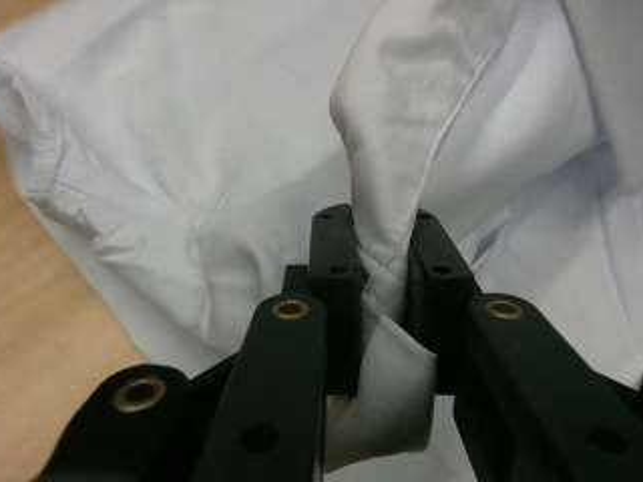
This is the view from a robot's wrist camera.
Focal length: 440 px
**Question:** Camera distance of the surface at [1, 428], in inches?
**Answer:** Close to 5.9 in.

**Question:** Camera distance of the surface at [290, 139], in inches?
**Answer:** Close to 7.7 in.

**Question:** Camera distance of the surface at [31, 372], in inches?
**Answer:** Close to 6.2 in.

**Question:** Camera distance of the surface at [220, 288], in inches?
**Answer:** Close to 6.5 in.

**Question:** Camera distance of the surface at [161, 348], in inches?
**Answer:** Close to 6.3 in.

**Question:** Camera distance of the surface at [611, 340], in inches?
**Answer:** Close to 6.3 in.

